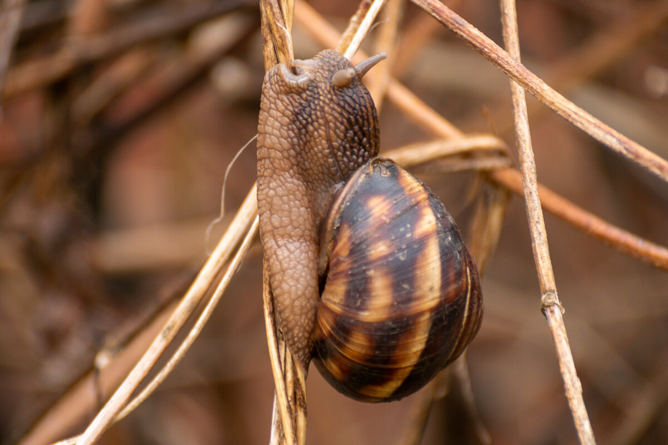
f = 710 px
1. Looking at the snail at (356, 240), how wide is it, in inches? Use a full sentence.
Measured across, the snail at (356, 240) comes to 1.1 inches.
